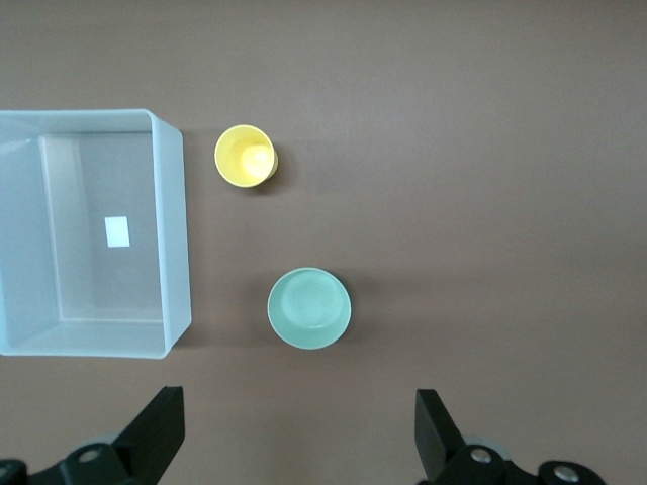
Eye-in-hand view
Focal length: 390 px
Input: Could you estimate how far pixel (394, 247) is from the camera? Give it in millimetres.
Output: 592
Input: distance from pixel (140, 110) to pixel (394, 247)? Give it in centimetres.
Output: 38.8
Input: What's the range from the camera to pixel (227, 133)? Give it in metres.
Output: 0.514
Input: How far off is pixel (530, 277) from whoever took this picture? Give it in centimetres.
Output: 58.7
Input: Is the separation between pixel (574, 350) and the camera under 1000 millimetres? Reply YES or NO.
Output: YES
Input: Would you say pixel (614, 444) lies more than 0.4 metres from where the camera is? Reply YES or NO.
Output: YES
